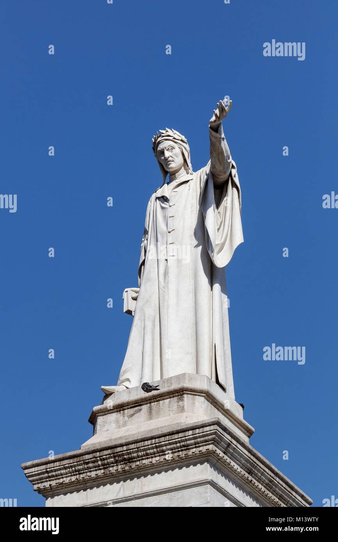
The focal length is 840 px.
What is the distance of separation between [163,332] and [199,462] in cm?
278

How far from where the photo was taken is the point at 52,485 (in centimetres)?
1176

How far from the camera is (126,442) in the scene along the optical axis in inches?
439

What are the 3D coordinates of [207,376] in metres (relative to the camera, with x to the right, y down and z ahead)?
(0.54, 1.50, 11.96)

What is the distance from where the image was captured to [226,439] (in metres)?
10.7

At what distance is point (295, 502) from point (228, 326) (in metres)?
2.89

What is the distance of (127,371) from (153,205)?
3203 mm

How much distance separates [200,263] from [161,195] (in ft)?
5.51

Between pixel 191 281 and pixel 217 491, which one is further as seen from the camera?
pixel 191 281

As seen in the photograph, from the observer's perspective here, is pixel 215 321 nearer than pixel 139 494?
No

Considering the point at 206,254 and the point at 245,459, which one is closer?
the point at 245,459

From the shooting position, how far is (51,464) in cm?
1174

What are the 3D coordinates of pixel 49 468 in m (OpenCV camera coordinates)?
(-1.66, 2.75, 11.75)

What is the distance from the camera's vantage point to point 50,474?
1176 cm

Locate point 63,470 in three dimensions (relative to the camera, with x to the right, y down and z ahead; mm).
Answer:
(-1462, 2760, 11656)

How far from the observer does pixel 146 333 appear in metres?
13.1

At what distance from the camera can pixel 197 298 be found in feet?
43.2

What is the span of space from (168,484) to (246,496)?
4.23 feet

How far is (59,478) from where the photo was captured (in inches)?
460

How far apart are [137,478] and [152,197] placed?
5493 mm
